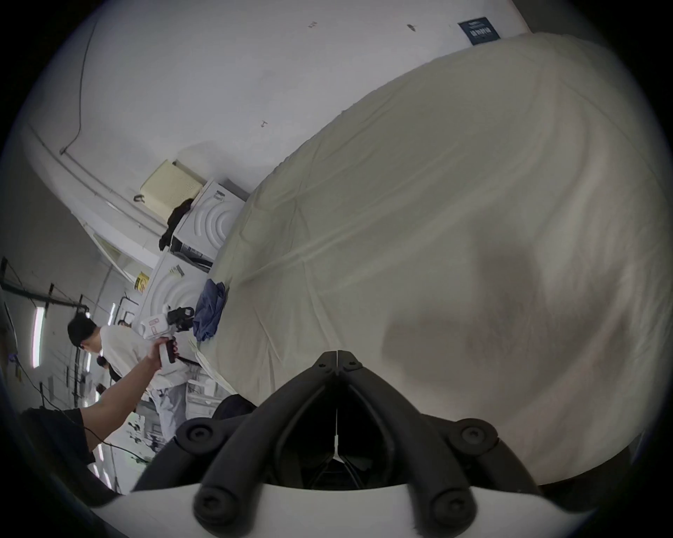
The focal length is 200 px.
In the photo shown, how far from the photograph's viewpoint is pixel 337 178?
356mm

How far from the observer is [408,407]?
0.185ft

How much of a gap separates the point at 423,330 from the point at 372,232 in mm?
125

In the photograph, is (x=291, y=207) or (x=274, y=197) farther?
(x=274, y=197)

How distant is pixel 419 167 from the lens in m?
0.214

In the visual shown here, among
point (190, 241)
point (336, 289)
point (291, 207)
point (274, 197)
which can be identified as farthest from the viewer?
point (190, 241)

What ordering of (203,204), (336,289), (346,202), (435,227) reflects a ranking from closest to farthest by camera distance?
(435,227)
(336,289)
(346,202)
(203,204)

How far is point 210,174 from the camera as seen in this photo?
4.389ft

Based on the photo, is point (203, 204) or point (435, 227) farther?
point (203, 204)

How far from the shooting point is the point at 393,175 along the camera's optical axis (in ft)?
0.794

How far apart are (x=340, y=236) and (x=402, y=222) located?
3.61 inches

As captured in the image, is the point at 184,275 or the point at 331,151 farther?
the point at 184,275

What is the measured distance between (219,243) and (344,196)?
1.207m

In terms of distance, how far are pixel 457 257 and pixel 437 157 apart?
0.145m

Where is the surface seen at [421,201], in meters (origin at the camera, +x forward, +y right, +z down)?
(0.189, 0.089, -0.071)

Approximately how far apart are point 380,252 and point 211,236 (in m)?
1.327

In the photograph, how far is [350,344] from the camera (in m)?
0.175

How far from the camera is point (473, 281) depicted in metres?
0.122

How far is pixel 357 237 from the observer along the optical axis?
0.772ft

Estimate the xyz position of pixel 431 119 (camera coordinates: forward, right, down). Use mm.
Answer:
(240, 156, -246)

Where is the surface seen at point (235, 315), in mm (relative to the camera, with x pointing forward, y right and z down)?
(411, -230, 104)

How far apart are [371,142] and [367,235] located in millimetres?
244

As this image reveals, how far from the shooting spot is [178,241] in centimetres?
100.7
